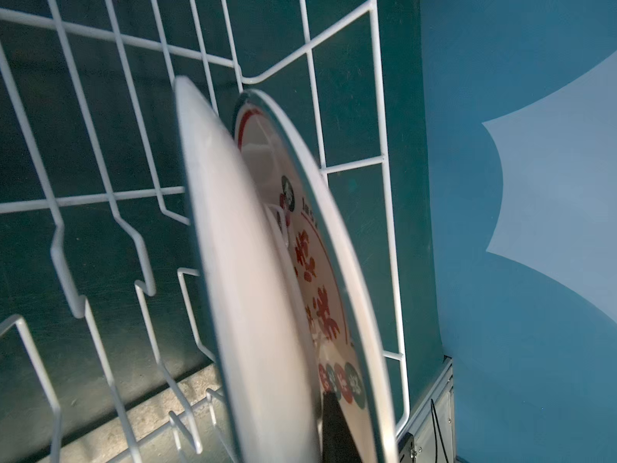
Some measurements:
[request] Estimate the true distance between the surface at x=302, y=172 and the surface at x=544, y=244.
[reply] ~20.9 in
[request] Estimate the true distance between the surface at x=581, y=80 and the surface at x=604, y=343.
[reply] ~14.7 in
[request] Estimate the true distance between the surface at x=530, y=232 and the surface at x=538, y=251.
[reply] ~1.3 in
